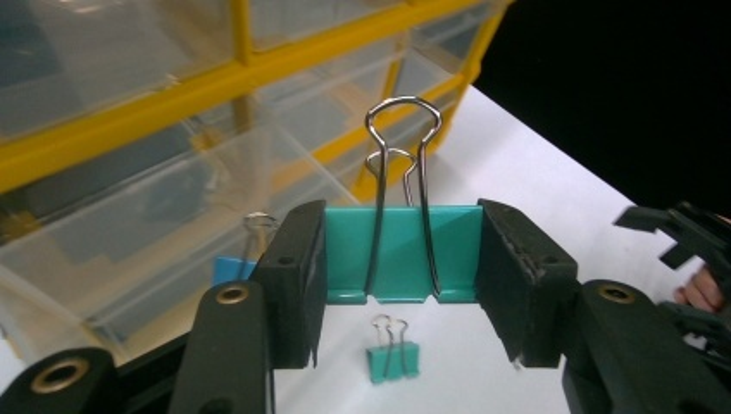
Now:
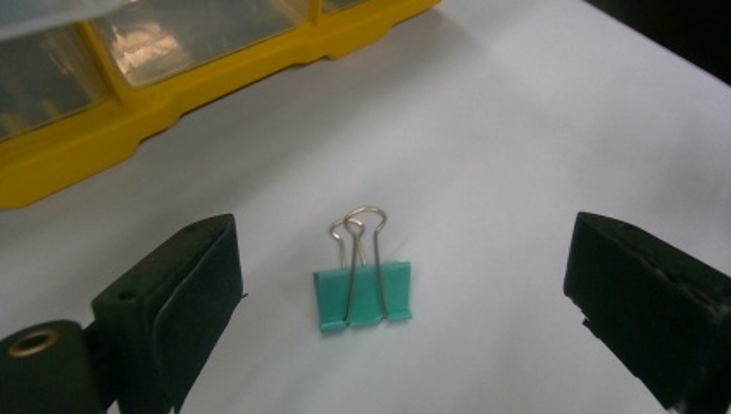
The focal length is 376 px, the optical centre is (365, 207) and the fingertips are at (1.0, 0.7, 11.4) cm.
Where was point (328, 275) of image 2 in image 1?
[375, 353]
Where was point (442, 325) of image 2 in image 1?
[436, 378]
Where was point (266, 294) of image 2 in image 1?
[341, 361]
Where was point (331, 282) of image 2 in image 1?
[377, 357]
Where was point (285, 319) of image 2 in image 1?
[352, 375]
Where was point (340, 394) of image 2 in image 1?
out of view
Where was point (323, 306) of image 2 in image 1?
[372, 368]
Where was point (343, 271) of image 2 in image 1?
[384, 351]
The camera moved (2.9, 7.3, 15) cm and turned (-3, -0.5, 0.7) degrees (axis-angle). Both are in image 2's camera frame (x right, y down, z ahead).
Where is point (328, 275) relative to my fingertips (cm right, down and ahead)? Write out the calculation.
In image 1: (375, 353)
Lens distortion: small
With the camera's turn undone = (375, 353) rotated by (3, 0.5, -0.7) degrees = (380, 331)
Disparity in y = 331 - 275 = 56 px
Pixels from centre = 331 - 207 = 124 px
Depth = (focal length * move down - pixels from centre * move ahead) / disparity = (376 * 7.3 - 124 * 15) / 56 = (2744.8 - 1860) / 56 = 884.8 / 56 = 15.8 cm
Right of the camera = (x - centre x) * depth / focal length = (328 - 365) * 15.8 / 376 = -1.6 cm
Down from the camera = (y - centre y) * depth / focal length = (275 - 207) * 15.8 / 376 = 2.9 cm
From the fingertips = (right, down, depth) - fingertips = (-1.6, 2.9, 15.8) - (1.0, 0.7, 11.4) = (-2.6, 2.2, 4.4) cm
Between the fingers? no
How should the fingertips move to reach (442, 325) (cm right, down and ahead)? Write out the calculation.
In image 1: (436, 378)
Lens distortion: small
With the camera's turn undone = (436, 378) rotated by (3, 0.5, -0.7) degrees = (440, 354)
Disparity in y = 354 - 325 = 29 px
Pixels from centre = 354 - 207 = 147 px
Depth = (focal length * move down - pixels from centre * move ahead) / disparity = (376 * 7.3 - 147 * 15) / 29 = (2744.8 - 2205) / 29 = 539.8 / 29 = 18.6 cm
Right of the camera = (x - centre x) * depth / focal length = (442 - 365) * 18.6 / 376 = 3.8 cm
Down from the camera = (y - centre y) * depth / focal length = (325 - 207) * 18.6 / 376 = 5.8 cm
From the fingertips = (right, down, depth) - fingertips = (3.8, 5.8, 18.6) - (1.0, 0.7, 11.4) = (2.8, 5.1, 7.2) cm
Between the fingers? no
